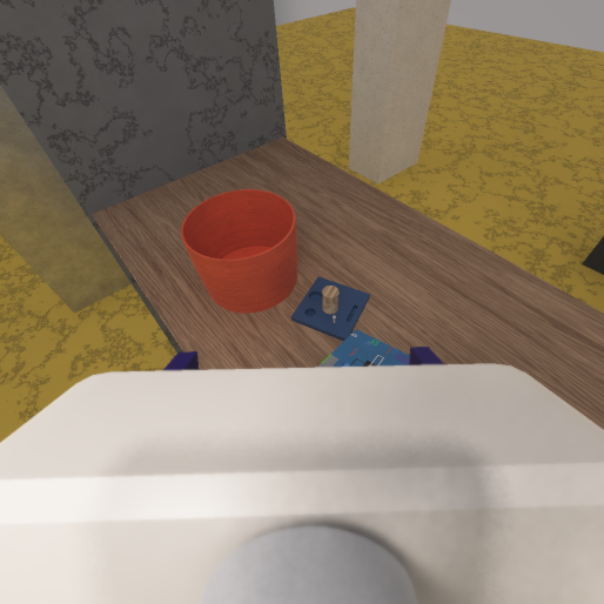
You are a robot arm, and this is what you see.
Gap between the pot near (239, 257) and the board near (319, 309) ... 0.027 m
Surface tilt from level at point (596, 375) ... 0 degrees
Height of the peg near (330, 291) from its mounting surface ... 0.039 m
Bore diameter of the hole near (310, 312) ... 0.017 m
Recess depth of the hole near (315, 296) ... 0.007 m
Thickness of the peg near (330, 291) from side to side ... 0.025 m
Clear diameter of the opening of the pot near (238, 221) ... 0.162 m
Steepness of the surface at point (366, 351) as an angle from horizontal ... 26 degrees
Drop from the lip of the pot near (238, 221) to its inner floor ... 0.116 m
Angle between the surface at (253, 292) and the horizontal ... 87 degrees
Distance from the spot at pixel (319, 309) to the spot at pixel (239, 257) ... 0.192 m
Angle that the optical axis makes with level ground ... 51 degrees
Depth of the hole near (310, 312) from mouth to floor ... 0.008 m
